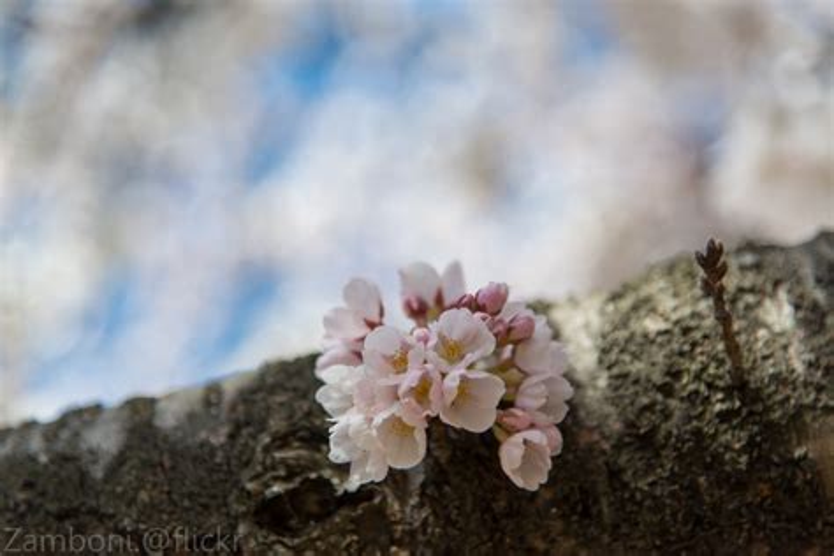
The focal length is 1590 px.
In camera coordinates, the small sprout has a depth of 22.8 inches.
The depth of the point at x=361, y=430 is 21.5 inches.
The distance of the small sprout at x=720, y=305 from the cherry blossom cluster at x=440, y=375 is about 4.4 inches.
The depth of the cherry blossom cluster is 21.4 inches.
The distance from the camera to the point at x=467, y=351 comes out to 21.8 inches.
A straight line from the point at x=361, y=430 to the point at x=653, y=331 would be 5.1 inches long.
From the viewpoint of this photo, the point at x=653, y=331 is 23.9 inches away.
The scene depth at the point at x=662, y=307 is 24.2 inches.
